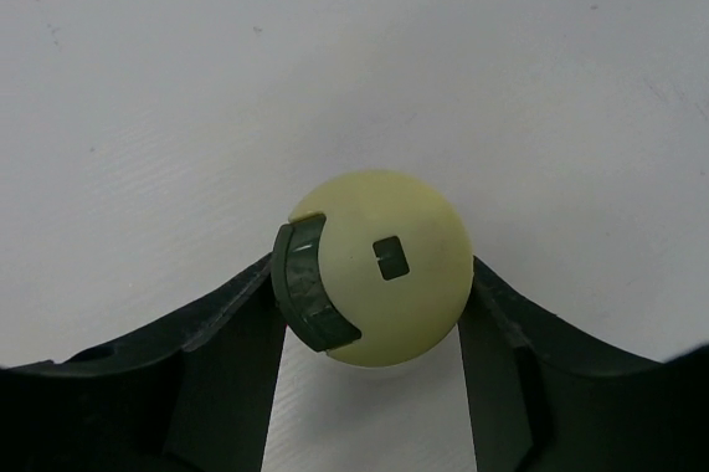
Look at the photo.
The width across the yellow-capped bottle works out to 4.8 cm.
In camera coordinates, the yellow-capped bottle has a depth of 11.3 cm.
